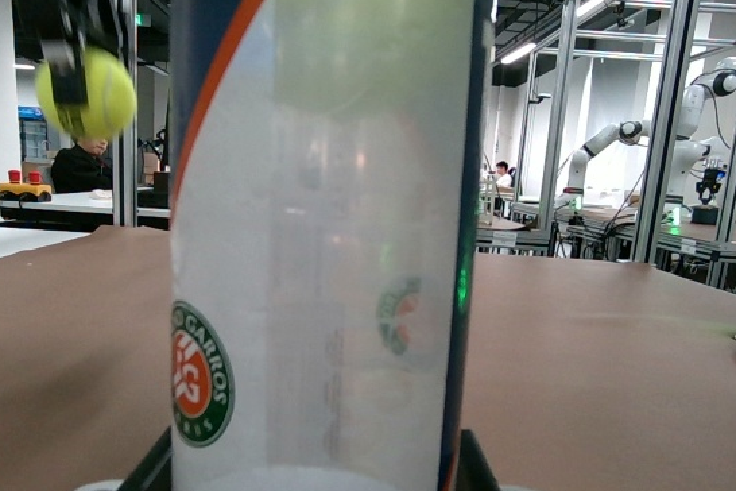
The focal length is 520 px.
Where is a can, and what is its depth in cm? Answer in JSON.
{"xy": [329, 57], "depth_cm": 8.7}
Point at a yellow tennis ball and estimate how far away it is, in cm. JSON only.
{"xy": [113, 80], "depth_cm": 31.6}
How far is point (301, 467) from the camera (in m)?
0.097
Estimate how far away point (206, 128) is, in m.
0.095
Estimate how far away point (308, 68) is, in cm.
8.8
